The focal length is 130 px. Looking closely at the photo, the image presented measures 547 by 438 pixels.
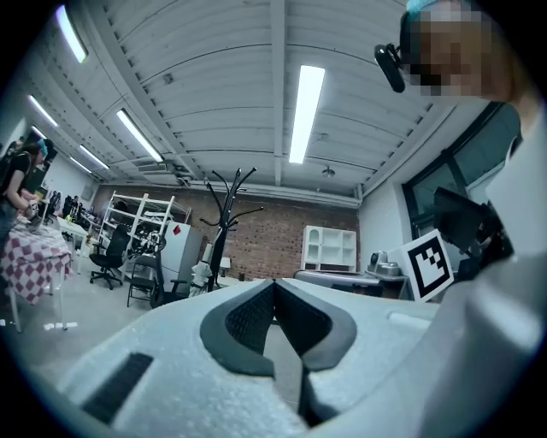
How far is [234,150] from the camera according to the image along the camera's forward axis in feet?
6.956

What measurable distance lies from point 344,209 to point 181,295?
11.795 feet

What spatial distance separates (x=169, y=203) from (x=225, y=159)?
141.8 centimetres

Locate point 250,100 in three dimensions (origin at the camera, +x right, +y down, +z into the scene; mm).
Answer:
(-287, -1424, 1263)

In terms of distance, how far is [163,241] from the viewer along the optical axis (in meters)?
1.303

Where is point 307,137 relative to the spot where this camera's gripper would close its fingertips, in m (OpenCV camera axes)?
(0.370, -0.958, 1.213)

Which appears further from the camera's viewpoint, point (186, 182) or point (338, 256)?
point (186, 182)

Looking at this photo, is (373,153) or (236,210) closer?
(373,153)

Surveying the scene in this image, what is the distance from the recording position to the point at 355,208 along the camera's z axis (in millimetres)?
2653

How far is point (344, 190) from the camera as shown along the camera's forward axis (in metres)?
2.782

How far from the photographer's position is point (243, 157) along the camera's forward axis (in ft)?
7.532

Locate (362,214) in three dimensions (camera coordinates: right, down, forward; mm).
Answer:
(1981, -42, 2564)

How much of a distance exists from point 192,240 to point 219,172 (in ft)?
5.402

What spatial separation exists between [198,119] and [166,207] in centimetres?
203.2

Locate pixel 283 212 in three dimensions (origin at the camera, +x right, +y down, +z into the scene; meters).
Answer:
(0.198, -0.079, 2.789)

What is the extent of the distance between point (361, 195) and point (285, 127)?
79.09 inches

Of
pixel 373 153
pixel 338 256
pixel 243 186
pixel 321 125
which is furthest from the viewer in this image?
pixel 243 186

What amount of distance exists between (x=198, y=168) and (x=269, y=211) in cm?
198.1

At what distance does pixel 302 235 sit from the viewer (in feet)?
8.595

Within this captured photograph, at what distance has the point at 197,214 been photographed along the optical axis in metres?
2.796

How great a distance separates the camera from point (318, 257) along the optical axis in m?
2.186

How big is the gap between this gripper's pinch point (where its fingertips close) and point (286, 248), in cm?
251.5

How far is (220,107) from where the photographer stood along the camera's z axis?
53.20 inches

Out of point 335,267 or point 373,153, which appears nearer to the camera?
point 373,153

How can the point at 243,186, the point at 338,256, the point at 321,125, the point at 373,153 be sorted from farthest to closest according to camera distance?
the point at 243,186 → the point at 338,256 → the point at 373,153 → the point at 321,125

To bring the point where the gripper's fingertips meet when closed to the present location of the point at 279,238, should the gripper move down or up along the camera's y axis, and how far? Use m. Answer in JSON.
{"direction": "down", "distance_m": 0.398}

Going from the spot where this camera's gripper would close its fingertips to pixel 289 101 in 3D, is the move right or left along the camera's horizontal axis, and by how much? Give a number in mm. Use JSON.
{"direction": "right", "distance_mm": 172}
